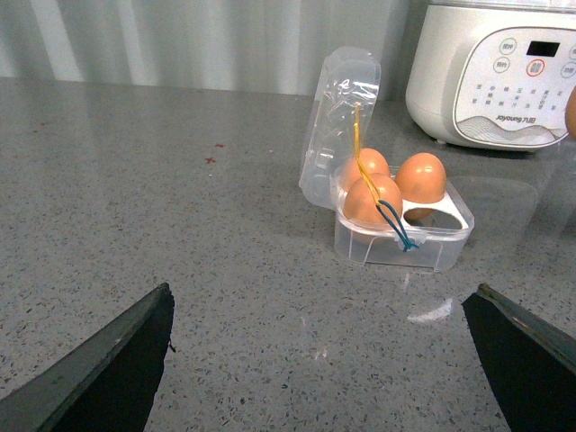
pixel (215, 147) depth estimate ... 455mm
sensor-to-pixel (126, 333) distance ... 77mm
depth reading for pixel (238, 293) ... 237mm
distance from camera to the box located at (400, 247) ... 252mm
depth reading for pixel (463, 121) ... 443mm
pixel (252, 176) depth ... 385mm
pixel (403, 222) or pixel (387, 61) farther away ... Pixel (387, 61)
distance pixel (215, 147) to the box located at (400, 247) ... 288mm
